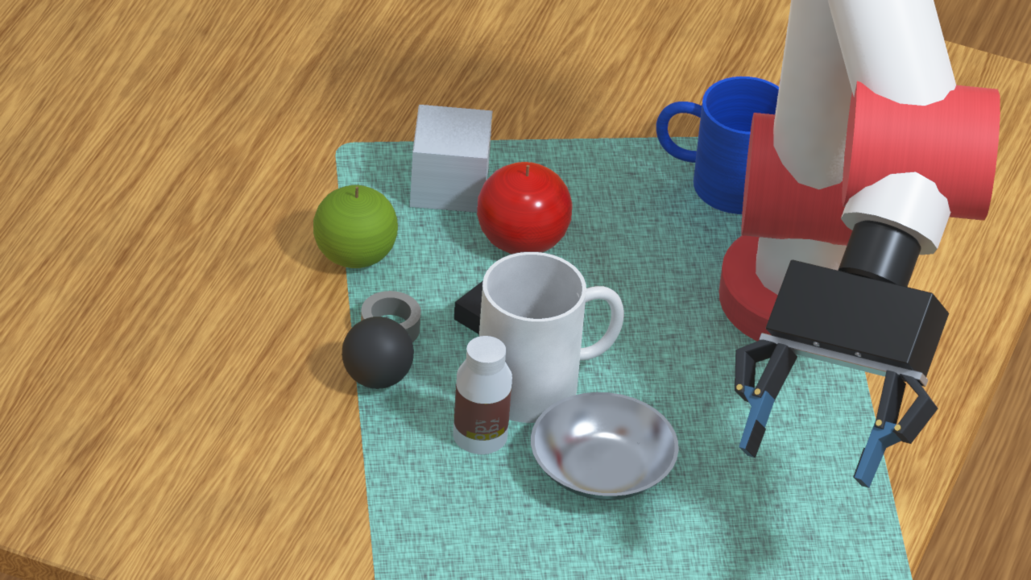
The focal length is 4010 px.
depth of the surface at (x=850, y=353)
Roughly 2.91 m.
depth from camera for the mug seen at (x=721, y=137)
Roughly 3.30 m.
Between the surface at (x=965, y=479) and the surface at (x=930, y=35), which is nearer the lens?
The surface at (x=930, y=35).
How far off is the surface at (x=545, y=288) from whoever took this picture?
Roughly 3.15 m.
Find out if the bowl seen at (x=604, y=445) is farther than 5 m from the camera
No.
